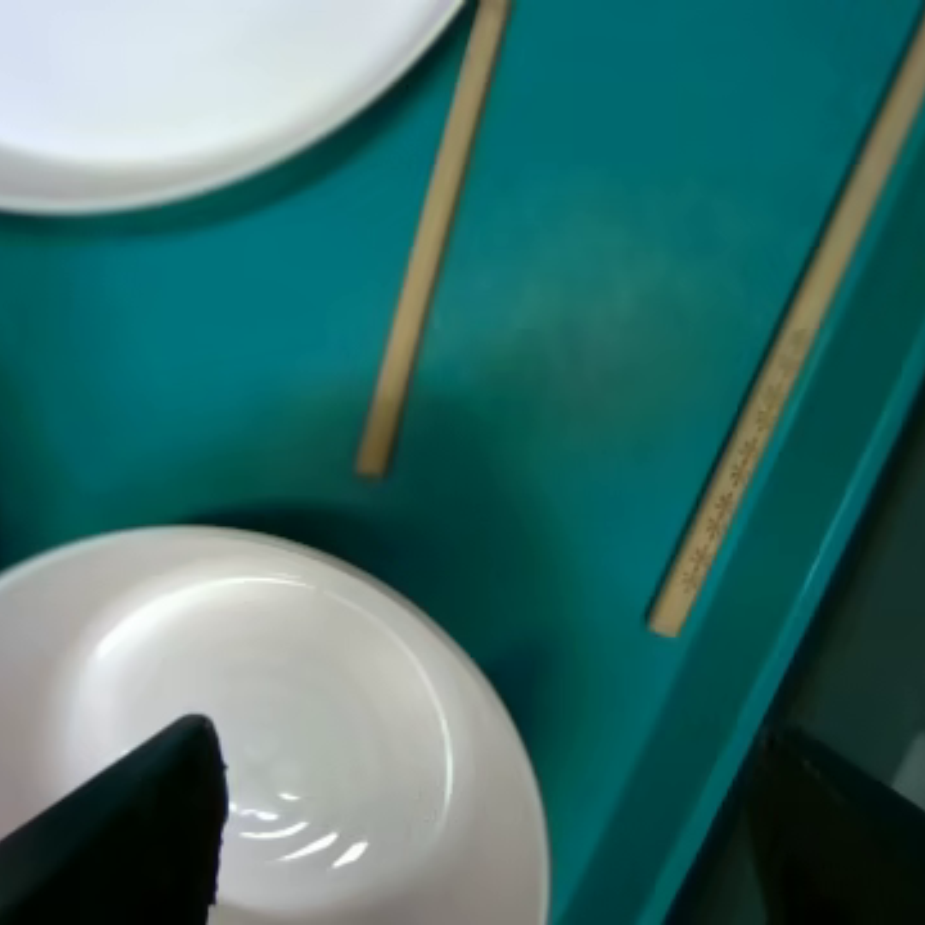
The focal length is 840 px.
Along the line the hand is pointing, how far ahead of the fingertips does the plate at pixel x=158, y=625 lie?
7.9 cm.
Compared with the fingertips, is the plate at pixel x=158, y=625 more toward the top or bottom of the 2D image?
Top.
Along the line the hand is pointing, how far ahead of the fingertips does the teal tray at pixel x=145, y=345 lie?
10.9 cm.
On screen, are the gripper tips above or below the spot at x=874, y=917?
Above.
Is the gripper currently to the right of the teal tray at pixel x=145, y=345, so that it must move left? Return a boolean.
True
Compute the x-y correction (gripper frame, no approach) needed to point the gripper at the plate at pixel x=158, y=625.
Left by 7.2 cm; down by 3.9 cm.
